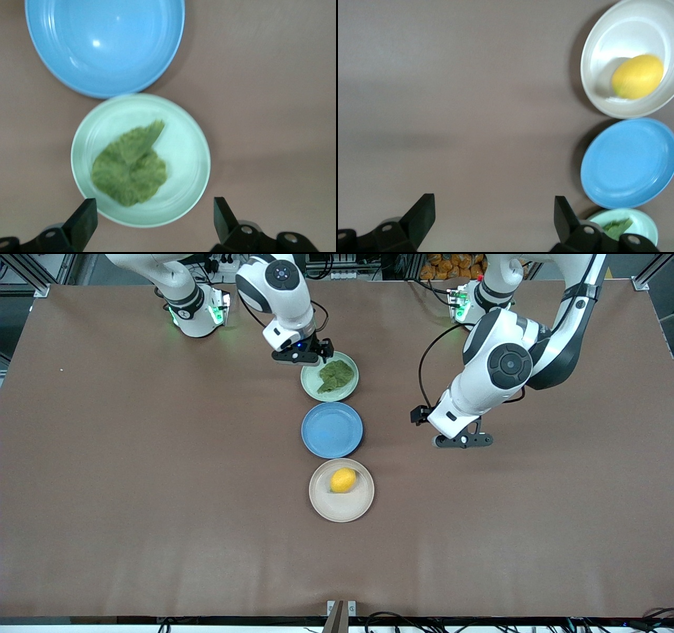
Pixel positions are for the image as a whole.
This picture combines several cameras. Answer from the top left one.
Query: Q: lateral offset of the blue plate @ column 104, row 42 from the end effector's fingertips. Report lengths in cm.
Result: 7.5 centimetres to the left
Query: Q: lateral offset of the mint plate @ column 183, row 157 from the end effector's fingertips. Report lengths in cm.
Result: 3.3 centimetres to the right
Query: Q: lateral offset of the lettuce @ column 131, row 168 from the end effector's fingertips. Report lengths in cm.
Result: 4.3 centimetres to the left
